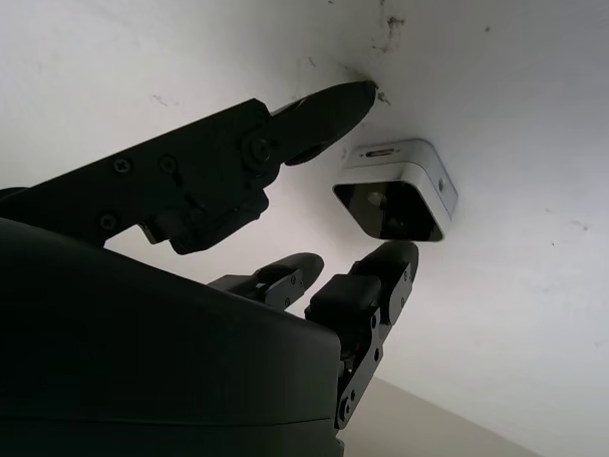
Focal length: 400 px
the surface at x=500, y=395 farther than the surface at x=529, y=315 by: 14 cm
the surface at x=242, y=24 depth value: 16 cm
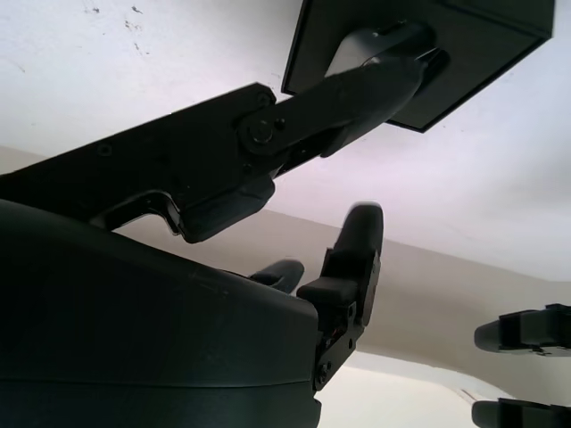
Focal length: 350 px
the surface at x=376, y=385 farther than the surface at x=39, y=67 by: 61 cm
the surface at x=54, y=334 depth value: 5 cm
